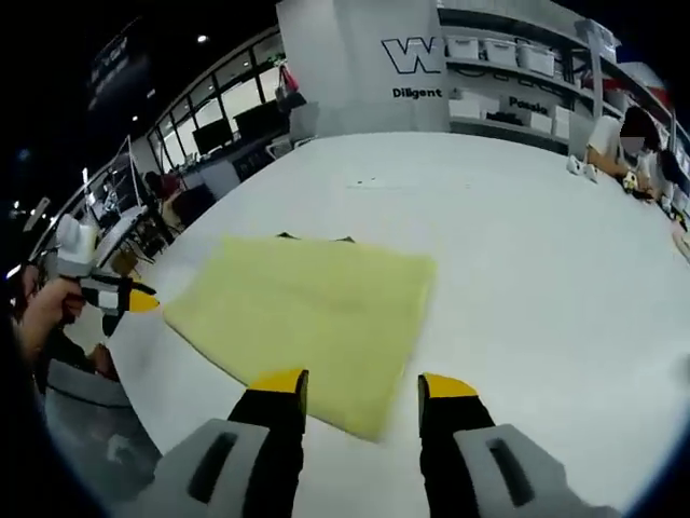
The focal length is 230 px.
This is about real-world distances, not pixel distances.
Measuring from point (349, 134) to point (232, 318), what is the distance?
3.519 feet

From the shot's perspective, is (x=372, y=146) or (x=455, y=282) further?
(x=372, y=146)

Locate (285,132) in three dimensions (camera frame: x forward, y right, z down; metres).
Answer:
(2.154, -0.814, -1.569)

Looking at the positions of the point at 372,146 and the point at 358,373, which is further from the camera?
the point at 372,146

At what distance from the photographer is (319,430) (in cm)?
15.3

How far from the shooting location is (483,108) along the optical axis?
1410mm

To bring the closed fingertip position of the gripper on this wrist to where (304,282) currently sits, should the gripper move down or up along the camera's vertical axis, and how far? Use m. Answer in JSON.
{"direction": "up", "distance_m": 0.041}

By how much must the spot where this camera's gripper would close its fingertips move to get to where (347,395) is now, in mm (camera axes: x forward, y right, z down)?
(45, -19, 51)

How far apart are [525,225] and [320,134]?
205.1cm

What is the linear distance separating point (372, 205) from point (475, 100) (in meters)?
2.020

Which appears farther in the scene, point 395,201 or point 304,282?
point 395,201

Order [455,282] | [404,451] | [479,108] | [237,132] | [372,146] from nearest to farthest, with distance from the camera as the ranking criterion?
[404,451]
[455,282]
[372,146]
[479,108]
[237,132]

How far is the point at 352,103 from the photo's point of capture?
1.999m

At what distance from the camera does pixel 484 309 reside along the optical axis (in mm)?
208

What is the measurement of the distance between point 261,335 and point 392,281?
6.26 inches

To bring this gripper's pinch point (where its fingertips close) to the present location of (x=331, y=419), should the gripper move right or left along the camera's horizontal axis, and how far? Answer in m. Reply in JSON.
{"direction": "left", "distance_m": 0.032}

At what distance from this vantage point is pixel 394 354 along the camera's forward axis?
0.192 m

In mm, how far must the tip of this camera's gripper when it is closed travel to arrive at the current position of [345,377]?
72

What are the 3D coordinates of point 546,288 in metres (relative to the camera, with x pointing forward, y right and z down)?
(0.204, 0.228, 0.022)

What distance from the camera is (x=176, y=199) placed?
1922mm

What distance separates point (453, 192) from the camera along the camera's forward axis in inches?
15.25

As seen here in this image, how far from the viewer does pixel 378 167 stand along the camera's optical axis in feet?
1.746

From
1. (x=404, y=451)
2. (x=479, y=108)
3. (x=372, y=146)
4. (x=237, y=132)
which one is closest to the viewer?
(x=404, y=451)

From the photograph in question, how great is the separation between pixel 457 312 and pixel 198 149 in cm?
302.4

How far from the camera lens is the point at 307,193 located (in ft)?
1.578

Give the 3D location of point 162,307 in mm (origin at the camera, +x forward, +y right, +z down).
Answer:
(297, -353, 67)

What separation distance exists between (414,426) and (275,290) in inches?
8.59
